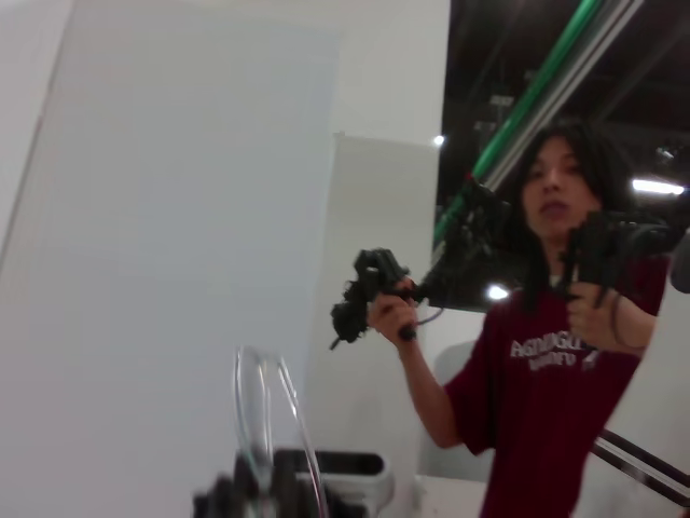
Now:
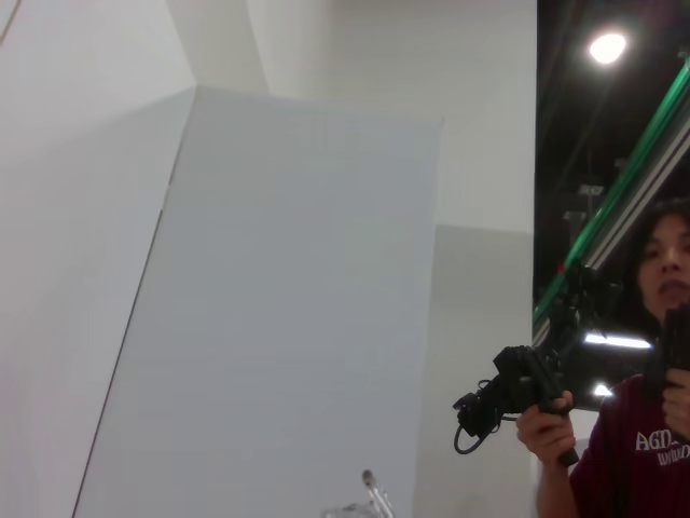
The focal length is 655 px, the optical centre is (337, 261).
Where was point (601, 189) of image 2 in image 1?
[511, 100]
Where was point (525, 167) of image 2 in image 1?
[435, 79]
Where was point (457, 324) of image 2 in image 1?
[361, 235]
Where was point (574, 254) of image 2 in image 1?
[481, 164]
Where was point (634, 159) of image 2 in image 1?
[543, 72]
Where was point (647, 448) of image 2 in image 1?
[521, 355]
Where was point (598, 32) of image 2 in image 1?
out of view
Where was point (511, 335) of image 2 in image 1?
[412, 246]
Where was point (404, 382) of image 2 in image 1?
[296, 300]
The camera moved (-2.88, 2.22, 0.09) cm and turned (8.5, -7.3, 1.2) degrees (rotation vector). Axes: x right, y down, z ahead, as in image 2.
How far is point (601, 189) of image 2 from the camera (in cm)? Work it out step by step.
Same point in image 1: (511, 100)
Lens distortion: small
Corrected for the turn = (511, 100) rotated by (-8.5, 7.3, -1.2) degrees = (596, 191)
Disparity in x = 596 - 601 = -5 px, too small to triangulate
Depth by eye ~ 519.5 cm
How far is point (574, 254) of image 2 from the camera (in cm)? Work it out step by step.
Same point in image 1: (481, 164)
Lens distortion: small
Corrected for the turn = (481, 164) rotated by (-8.5, 7.3, -1.2) degrees = (568, 256)
Disparity in x = 568 - 574 = -6 px, too small to triangulate
Depth by eye ~ 511.8 cm
